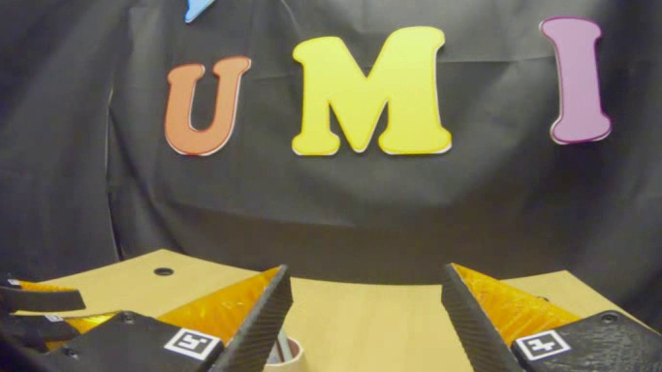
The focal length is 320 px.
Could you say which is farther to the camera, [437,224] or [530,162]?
[437,224]

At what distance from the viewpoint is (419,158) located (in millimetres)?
633

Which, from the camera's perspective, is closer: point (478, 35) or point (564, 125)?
point (564, 125)

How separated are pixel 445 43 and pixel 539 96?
24.7 centimetres

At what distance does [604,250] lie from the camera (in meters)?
0.506

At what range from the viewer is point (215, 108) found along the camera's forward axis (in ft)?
2.687

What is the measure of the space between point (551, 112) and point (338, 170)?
481 millimetres

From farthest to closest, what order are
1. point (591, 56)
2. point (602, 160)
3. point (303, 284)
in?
point (303, 284), point (602, 160), point (591, 56)

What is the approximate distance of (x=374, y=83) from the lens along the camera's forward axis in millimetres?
652

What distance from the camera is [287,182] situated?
2.434 feet

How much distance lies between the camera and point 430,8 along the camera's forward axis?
0.584m

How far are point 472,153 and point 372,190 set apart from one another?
0.755 ft

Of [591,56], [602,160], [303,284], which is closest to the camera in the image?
[591,56]

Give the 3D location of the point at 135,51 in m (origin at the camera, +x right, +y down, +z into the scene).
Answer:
(-0.800, -0.536, 0.940)

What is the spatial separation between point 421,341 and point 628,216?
55.3cm

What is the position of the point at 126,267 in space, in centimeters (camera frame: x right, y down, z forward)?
(-59.0, 29.7, 72.6)

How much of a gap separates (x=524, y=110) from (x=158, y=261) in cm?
104.5

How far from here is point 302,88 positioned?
721 mm

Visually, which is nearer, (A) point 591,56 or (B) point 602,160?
(A) point 591,56

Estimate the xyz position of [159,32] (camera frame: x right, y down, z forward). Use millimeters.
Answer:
(-680, -605, 912)

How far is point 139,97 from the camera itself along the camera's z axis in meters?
0.933

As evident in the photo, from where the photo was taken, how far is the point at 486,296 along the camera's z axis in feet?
0.366

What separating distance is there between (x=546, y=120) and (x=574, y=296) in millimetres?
441
